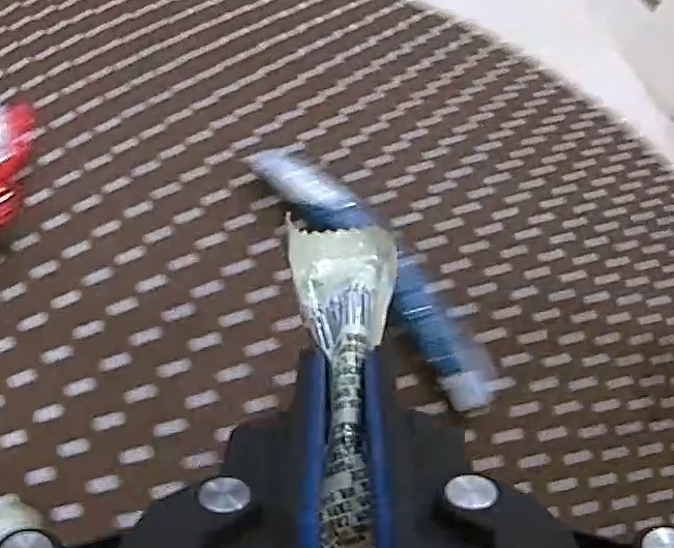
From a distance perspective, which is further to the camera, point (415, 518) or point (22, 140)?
point (22, 140)

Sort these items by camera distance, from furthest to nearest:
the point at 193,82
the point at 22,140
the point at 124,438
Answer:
the point at 193,82 → the point at 22,140 → the point at 124,438

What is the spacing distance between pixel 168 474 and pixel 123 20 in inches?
7.20

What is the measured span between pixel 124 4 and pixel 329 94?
9.8 centimetres

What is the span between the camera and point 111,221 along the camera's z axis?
19.0cm

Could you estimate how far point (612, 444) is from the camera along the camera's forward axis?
0.191 m

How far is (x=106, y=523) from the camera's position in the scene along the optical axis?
0.144 meters

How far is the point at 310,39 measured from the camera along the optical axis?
26.1cm

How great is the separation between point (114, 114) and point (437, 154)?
0.122m

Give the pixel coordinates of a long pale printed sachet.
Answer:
[341,294]

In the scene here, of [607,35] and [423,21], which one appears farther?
[607,35]

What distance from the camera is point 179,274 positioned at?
0.187m

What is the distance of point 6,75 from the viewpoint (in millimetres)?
210

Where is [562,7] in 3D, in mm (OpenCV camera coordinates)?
(784, -906, 1977)

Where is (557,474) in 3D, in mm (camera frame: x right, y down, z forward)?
(66, 62, 180)

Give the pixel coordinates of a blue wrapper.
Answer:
(427, 315)

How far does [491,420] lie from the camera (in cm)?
18.5

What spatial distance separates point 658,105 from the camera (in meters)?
1.794

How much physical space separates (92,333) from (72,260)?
0.98 inches
